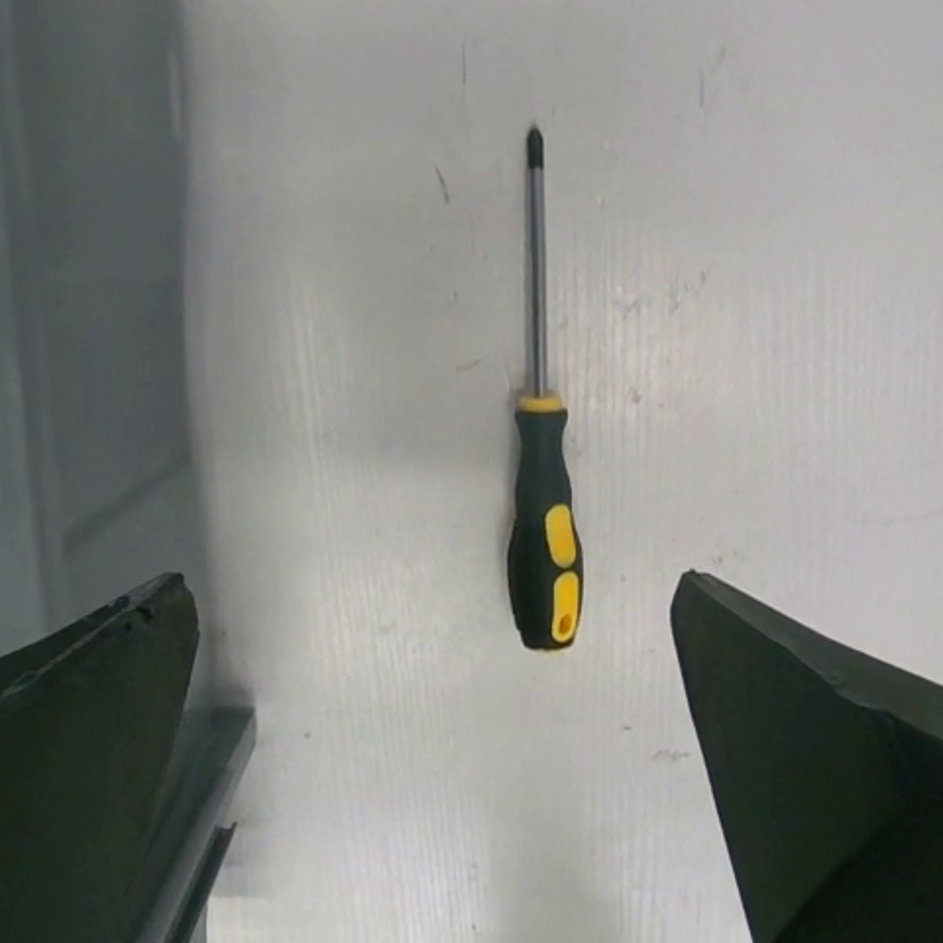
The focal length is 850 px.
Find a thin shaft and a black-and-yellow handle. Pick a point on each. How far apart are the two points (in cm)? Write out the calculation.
Thin shaft: pixel (537, 146), depth ≈ 31.3 cm
Black-and-yellow handle: pixel (543, 558), depth ≈ 32.6 cm
Difference in the image plane ≈ 15.3 cm
Depth difference = 32.6 − 31.3 = 1.3 cm
Straight-line distance = √(difference in the image plane² + depth difference²) = √(15.3² + 1.3²) = 15.4 cm
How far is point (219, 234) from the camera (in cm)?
32.3
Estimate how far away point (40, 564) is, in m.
0.354
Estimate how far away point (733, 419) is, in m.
0.340
